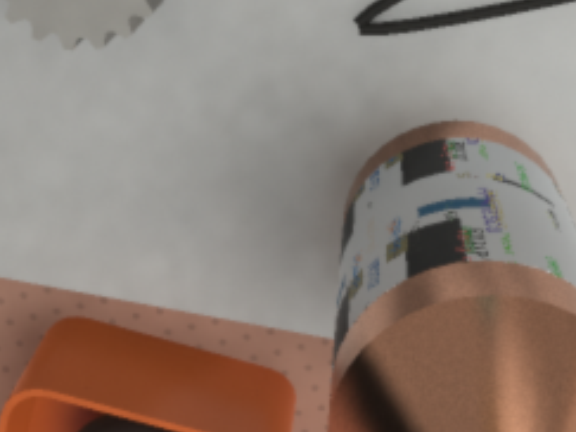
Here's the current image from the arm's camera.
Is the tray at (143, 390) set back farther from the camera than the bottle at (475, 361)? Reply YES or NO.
YES
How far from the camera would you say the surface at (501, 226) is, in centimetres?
approx. 23.3cm
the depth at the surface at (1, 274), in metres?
approx. 0.333m
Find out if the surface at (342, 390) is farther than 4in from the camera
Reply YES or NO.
YES
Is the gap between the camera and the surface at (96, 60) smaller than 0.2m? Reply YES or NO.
NO
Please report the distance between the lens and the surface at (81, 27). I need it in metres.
approx. 0.281m
